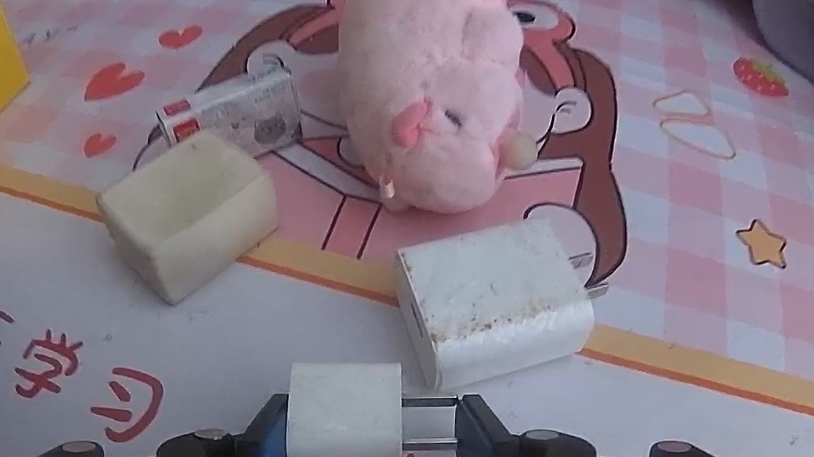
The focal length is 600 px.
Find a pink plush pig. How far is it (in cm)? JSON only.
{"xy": [435, 83], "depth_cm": 19.2}
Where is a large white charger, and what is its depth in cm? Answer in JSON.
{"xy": [494, 306], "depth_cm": 16.9}
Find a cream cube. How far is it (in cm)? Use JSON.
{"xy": [188, 230], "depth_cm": 18.7}
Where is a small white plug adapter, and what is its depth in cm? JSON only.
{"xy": [341, 418], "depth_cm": 12.9}
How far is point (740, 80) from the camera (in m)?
0.283
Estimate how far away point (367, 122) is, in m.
0.202
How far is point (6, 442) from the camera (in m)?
0.170
